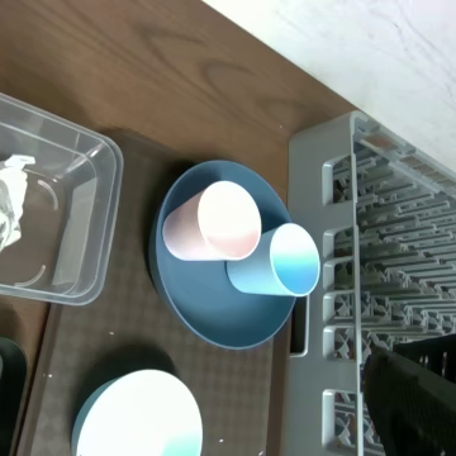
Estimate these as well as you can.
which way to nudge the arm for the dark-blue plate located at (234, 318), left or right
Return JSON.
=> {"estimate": "right"}
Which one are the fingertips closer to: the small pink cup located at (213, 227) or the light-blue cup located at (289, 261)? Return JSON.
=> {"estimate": "small pink cup"}
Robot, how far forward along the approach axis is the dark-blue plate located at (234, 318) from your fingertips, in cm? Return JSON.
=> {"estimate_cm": 30.6}
